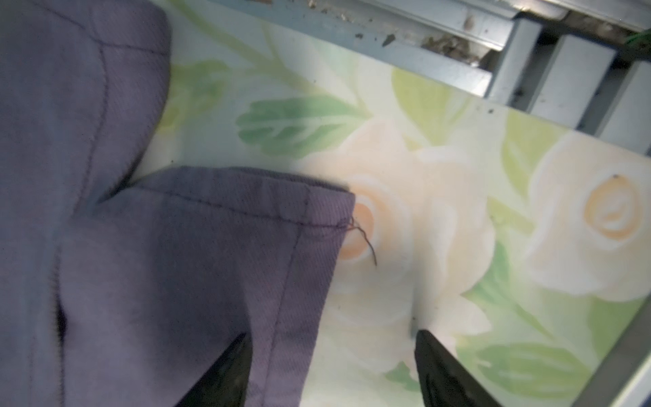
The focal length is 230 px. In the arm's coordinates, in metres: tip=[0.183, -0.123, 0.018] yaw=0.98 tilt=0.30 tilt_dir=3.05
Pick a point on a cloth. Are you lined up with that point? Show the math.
Cloth: at (179, 260)
Spot straight below the gripper: (330, 326)
Gap right in the picture ≈ -0.057 m
Gap up in the picture ≈ 0.033 m
Picture right, in the arm's axes = (cos(yaw), sin(yaw)) = (cos(0.98), sin(0.98)) = (0.557, 0.830)
Picture up, in the arm's axes = (-sin(yaw), cos(yaw)) = (-0.830, 0.557)
Move = gap right * picture right + gap up * picture up = -0.057 * (0.557, 0.830) + 0.033 * (-0.830, 0.557) = (-0.059, -0.029) m
New position = tip + move = (0.183, -0.123) + (-0.059, -0.029) = (0.124, -0.152) m
Length of the move = sqrt((-0.059)^2 + (-0.029)^2) = 0.066 m
Lined up (within 0.02 m)? 0.066 >= 0.02, so no
